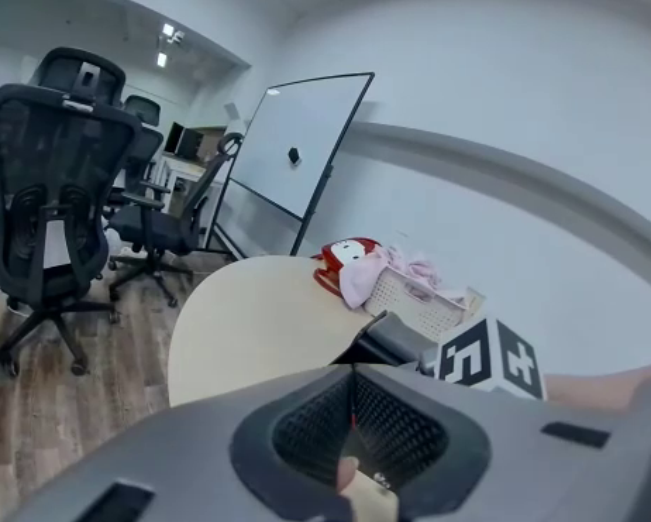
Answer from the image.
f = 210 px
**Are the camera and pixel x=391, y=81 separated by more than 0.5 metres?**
yes

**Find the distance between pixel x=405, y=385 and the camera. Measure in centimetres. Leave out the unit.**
8.1

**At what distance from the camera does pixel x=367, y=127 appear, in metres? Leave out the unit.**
1.112

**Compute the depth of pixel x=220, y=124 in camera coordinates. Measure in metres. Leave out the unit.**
2.501

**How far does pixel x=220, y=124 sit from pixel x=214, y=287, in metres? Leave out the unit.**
3.100

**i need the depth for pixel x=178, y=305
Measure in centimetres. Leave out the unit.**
126.8

